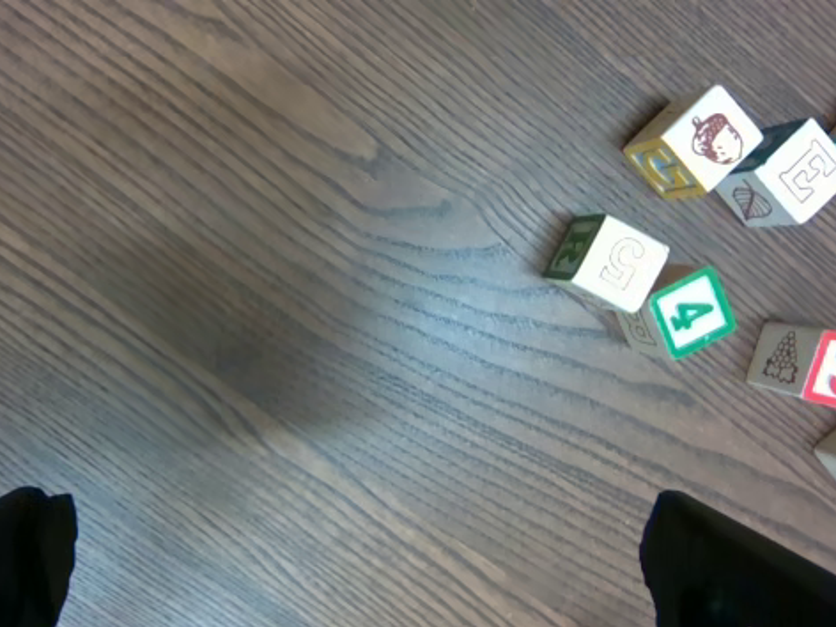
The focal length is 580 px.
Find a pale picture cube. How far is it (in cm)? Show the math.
Pixel: (797, 170)
Edge pixels: (759, 149), (817, 211)
Size in the image = √((817 − 759)² + (211 − 149)²) = 85 px
Physical size ≈ 3.4 cm
Distance = focal length × physical size ÷ size in the image = 580 × 3.4 ÷ 85 = 23.2 cm
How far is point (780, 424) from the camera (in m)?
0.270
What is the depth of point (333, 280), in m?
0.250
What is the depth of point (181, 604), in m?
0.263
